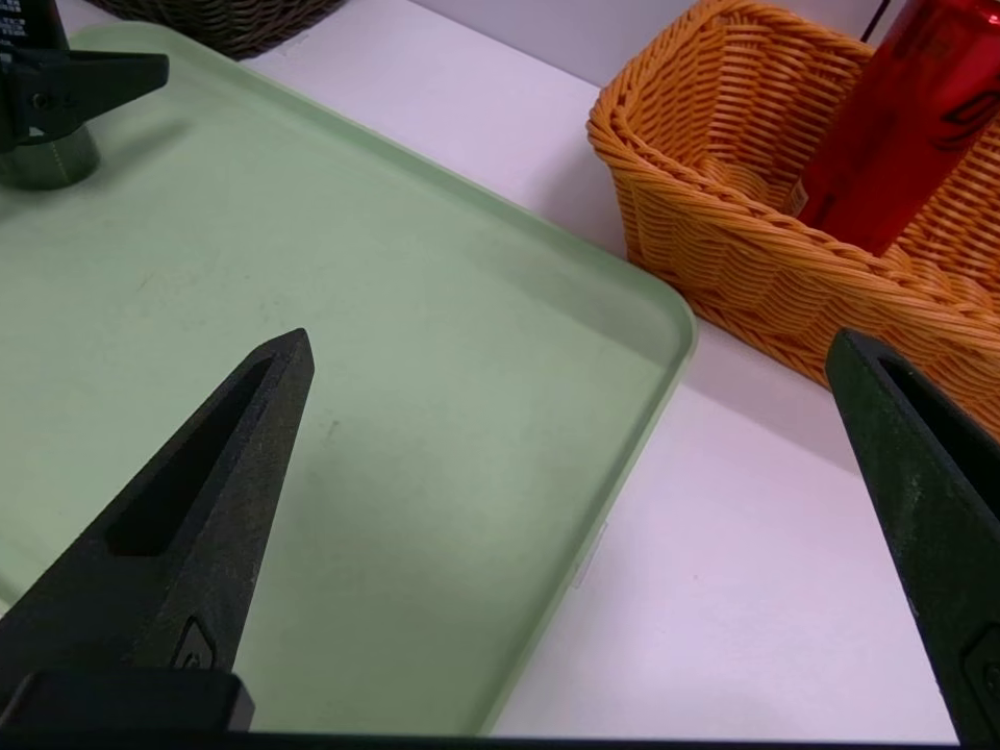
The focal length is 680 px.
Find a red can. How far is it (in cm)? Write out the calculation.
Location: (964, 50)
Endpoints: (874, 54), (977, 139)
Apparent span = sqrt((977 - 874)^2 + (139 - 54)^2) = 134 px
Real span ≈ 5.4 cm
Depth = focal length * real span / apparent span = 680 * 5.4 / 134 = 27.4 cm
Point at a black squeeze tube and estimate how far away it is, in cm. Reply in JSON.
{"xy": [51, 165], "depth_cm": 30.9}
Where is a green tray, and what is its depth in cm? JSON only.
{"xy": [51, 316], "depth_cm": 27.6}
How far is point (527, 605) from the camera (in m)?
0.236
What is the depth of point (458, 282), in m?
0.324
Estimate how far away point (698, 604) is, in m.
0.249
